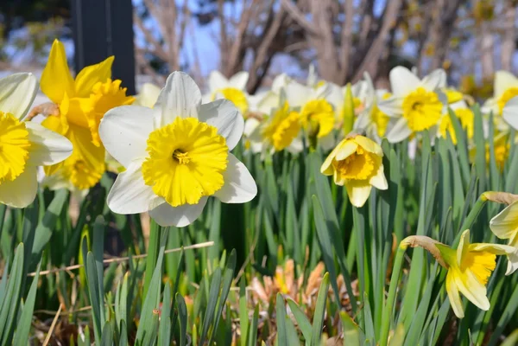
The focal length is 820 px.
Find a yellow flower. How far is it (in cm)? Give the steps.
Position in the image: (79, 114)
Edges: (59, 41), (83, 189)
Apparent size = sqrt((83 - 59)^2 + (189 - 41)^2) = 150 px
True size: about 10.1 cm
Depth = focal length * true size / apparent size = 820 * 10.1 / 150 = 55.2 cm
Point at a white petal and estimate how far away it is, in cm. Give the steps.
Position in the image: (126, 132)
Edges: (119, 162), (134, 105)
Apparent size = sqrt((134 - 119)^2 + (162 - 105)^2) = 59 px
True size: about 3.7 cm
Depth = focal length * true size / apparent size = 820 * 3.7 / 59 = 51.4 cm
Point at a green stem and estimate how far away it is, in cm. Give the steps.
Position in the image: (151, 255)
Edges: (143, 301), (156, 223)
Apparent size = sqrt((156 - 143)^2 + (301 - 223)^2) = 79 px
True size: about 5.2 cm
Depth = focal length * true size / apparent size = 820 * 5.2 / 79 = 54.0 cm
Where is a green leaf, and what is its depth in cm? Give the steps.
Position in the image: (27, 312)
Edges: (18, 344), (40, 264)
Apparent size = sqrt((40 - 18)^2 + (344 - 264)^2) = 83 px
True size: about 5.4 cm
Depth = focal length * true size / apparent size = 820 * 5.4 / 83 = 53.3 cm
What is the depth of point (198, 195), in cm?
51.3
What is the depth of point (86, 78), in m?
0.559
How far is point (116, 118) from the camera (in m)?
0.512
